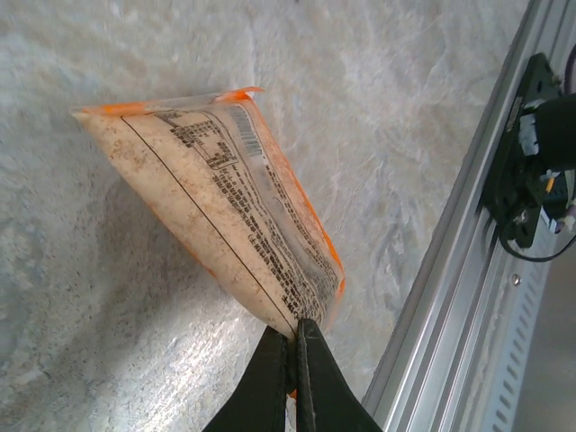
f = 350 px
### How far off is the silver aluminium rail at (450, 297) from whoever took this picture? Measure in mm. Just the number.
236

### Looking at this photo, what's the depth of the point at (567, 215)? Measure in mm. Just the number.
350

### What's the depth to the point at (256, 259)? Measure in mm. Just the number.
88

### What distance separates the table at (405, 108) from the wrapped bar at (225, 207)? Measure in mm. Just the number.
180

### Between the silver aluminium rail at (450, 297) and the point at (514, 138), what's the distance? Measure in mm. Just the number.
153

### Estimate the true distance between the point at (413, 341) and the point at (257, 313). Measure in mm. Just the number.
157

